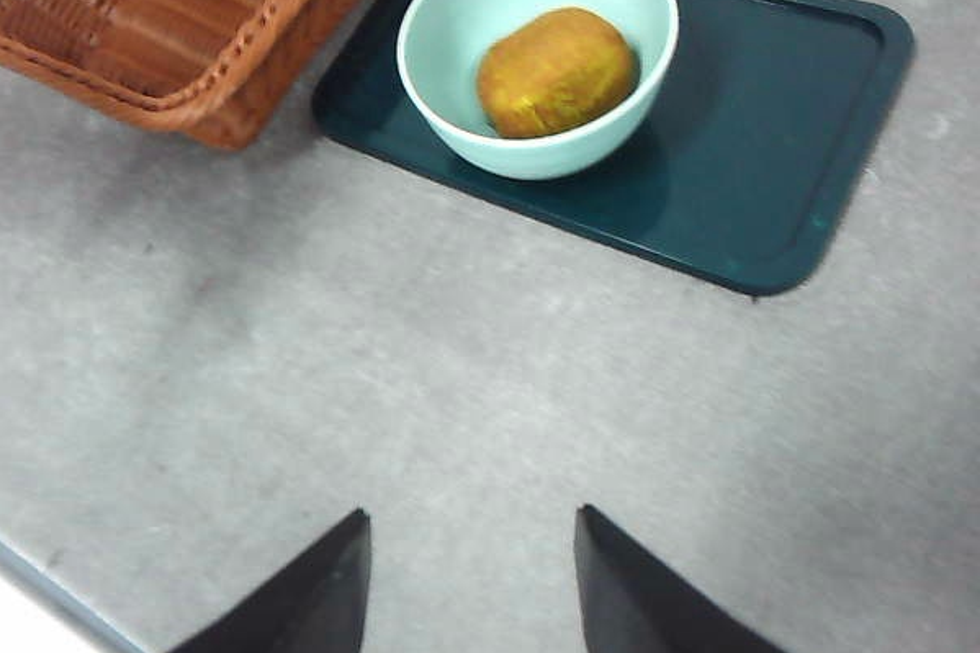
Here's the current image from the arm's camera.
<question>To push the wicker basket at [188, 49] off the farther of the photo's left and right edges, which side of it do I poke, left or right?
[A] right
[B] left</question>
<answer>B</answer>
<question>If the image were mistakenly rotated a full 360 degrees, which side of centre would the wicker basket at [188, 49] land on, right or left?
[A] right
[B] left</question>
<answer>B</answer>
